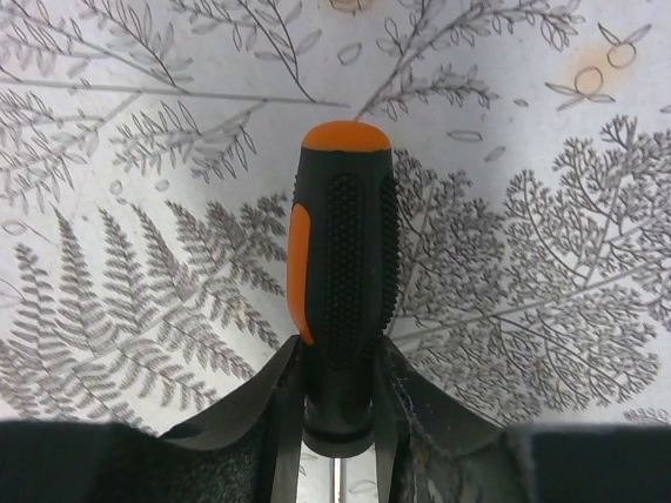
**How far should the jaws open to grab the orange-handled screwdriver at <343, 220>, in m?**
roughly 0.029 m

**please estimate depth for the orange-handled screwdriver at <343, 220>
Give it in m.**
roughly 0.111 m

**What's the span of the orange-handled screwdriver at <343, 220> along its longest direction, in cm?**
roughly 9.5 cm

